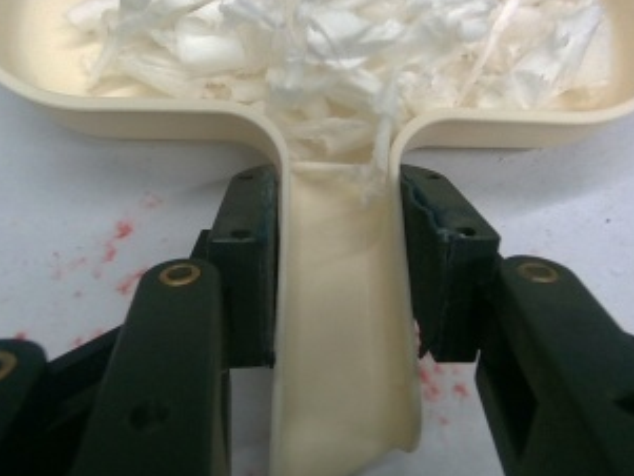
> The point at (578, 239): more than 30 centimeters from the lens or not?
No
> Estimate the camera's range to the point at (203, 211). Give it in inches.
4.7 inches
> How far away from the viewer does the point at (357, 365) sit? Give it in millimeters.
91 millimeters
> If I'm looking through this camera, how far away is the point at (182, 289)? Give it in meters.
0.054 meters
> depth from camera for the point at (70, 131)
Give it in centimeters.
12.2 centimeters
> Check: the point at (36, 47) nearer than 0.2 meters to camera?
Yes
